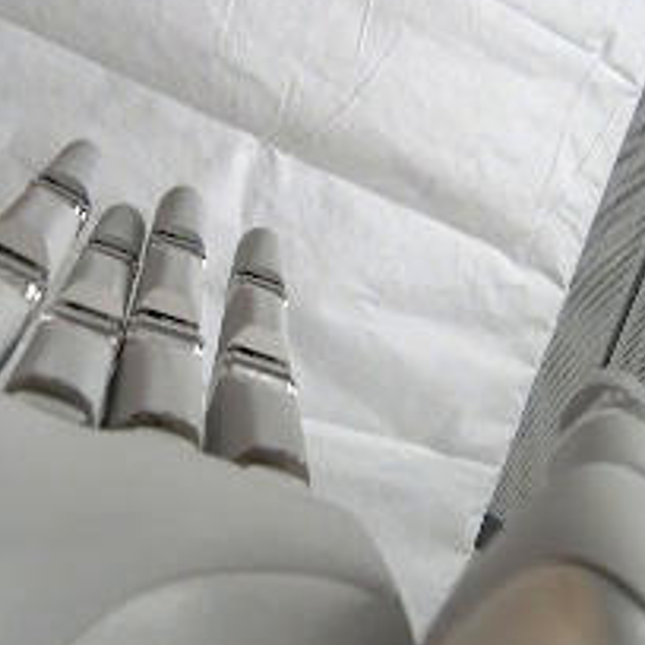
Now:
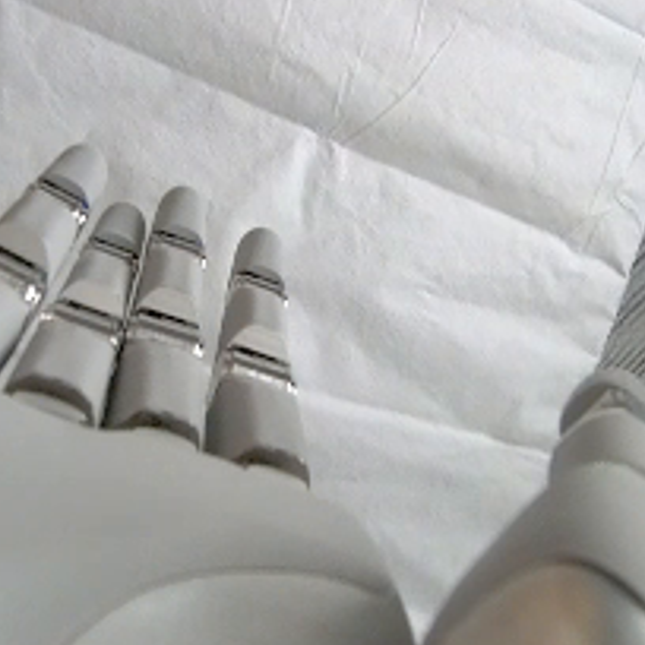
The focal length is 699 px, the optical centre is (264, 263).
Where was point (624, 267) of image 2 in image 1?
[564, 279]
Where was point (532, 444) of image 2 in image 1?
[470, 456]
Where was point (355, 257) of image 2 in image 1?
[296, 267]
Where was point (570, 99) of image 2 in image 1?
[514, 112]
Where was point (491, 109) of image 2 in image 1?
[435, 119]
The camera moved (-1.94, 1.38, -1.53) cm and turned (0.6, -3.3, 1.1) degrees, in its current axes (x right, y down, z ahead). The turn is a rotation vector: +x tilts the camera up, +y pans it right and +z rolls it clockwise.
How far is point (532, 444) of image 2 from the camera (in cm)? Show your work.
In image 1: (470, 456)
Lens distortion: small, but non-square pixels can throw off triangulation
Estimated depth ≈ 75.5 cm
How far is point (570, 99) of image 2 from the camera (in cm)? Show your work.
In image 1: (514, 112)
Lens distortion: small, but non-square pixels can throw off triangulation
Estimated depth ≈ 69.3 cm
